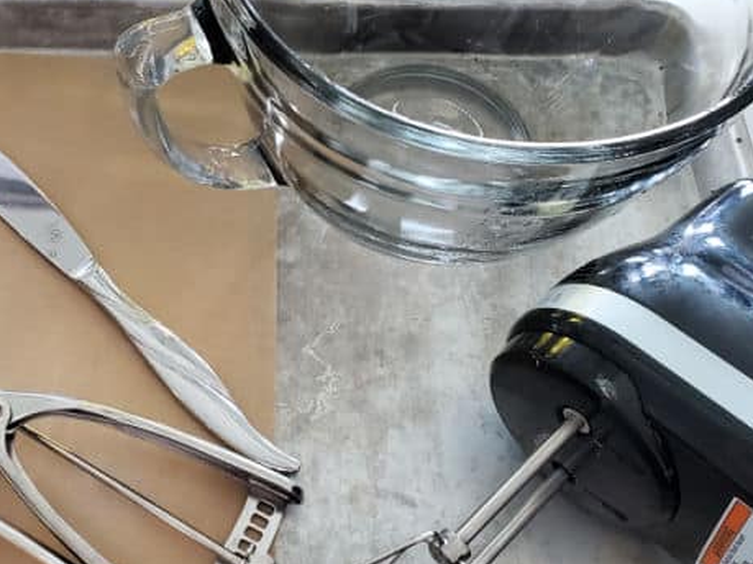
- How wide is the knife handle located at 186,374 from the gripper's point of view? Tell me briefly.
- Around 0.8 inches across.
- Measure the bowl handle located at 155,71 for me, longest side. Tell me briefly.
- Around 2.9 inches, longest side.
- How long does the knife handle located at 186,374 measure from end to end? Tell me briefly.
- Roughly 4.7 inches.
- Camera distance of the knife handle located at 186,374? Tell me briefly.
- 27.5 inches from the camera.
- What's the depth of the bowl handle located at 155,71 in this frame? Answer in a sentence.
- I'd say 25.7 inches.
